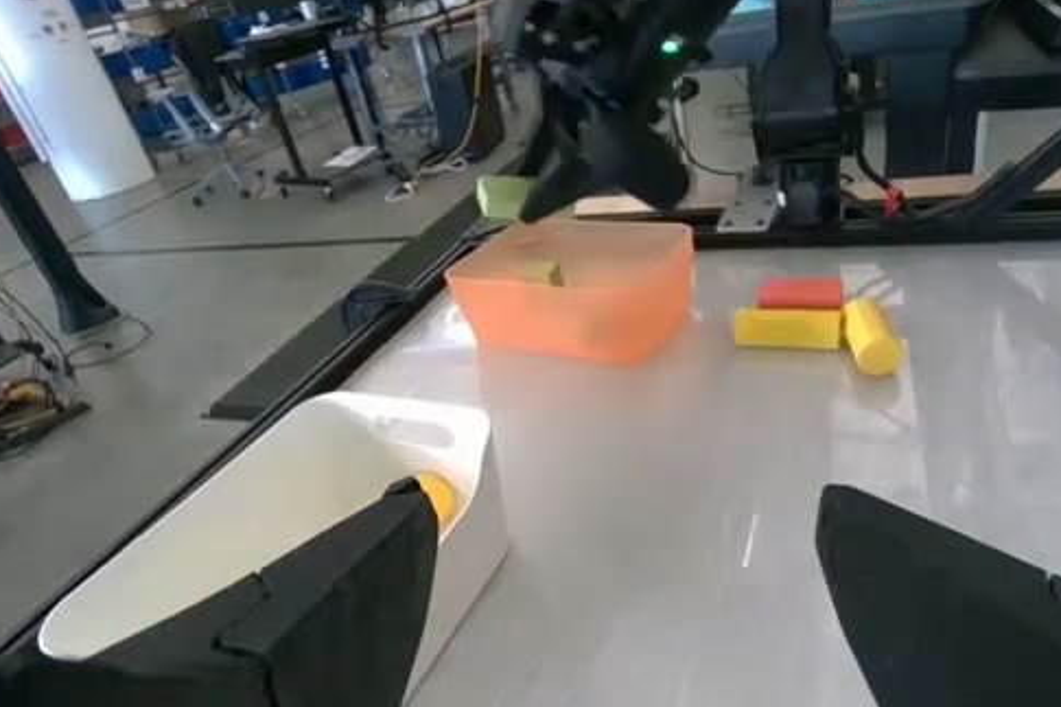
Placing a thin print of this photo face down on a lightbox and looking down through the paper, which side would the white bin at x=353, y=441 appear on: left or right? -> right
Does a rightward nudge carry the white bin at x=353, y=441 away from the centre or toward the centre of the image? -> toward the centre
